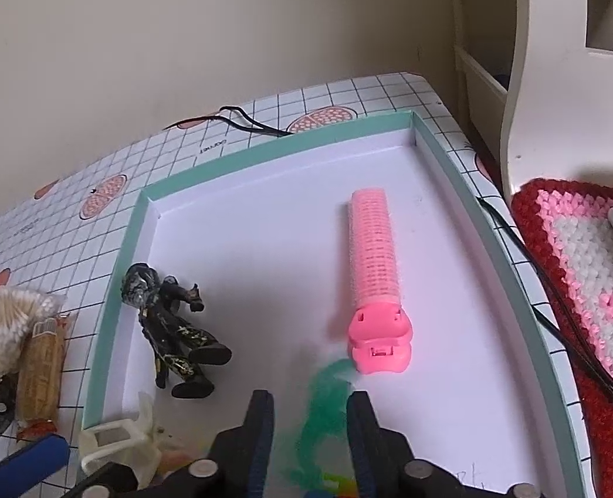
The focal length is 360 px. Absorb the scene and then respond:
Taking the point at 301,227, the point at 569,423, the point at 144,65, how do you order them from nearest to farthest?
the point at 569,423, the point at 301,227, the point at 144,65

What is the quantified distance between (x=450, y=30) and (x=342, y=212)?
0.361 metres

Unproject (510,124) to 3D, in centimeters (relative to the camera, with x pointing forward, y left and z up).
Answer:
(20.0, -13.1, 8.7)

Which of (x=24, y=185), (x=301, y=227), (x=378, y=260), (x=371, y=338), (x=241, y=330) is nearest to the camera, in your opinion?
(x=371, y=338)

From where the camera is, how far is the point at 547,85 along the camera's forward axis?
167 mm

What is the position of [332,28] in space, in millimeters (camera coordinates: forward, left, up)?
(410, -33, 292)

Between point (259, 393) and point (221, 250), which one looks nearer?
point (259, 393)

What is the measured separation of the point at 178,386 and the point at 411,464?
133 mm

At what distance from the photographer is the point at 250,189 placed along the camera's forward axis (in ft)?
0.918

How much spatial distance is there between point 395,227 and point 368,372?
95 millimetres

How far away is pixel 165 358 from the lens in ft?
0.574

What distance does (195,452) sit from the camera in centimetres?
15.6

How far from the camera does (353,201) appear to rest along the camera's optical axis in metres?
0.211

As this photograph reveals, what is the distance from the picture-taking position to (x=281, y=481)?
0.454ft

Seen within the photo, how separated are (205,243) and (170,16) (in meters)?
0.353

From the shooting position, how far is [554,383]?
111 millimetres

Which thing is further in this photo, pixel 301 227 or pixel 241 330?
pixel 301 227

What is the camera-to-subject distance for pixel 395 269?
17.2 centimetres

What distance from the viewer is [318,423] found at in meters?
0.153

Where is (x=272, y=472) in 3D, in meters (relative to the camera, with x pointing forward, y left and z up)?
(0.142, 0.016, -0.101)

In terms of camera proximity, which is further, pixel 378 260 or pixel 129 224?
pixel 129 224

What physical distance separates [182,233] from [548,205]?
0.886 ft

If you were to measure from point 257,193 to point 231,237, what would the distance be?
4.5 cm
